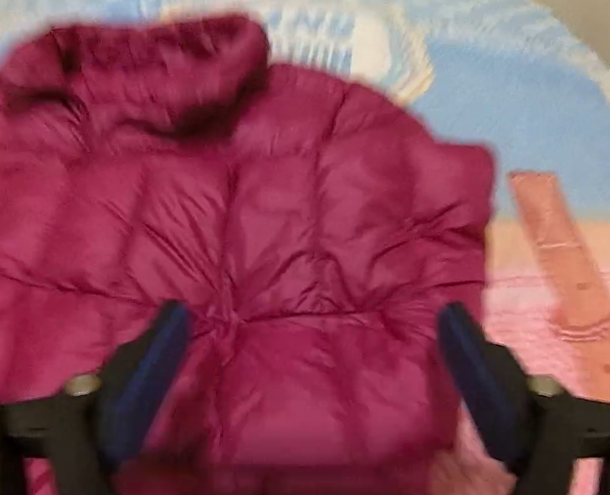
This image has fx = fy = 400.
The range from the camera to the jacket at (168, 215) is 18cm.
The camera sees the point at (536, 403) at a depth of 7cm.
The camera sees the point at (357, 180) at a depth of 18cm.
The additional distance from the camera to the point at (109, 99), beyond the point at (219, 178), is 5cm.
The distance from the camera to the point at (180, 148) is 21cm.
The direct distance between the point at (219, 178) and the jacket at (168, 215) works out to 3cm.
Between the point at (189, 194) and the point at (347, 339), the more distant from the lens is the point at (189, 194).
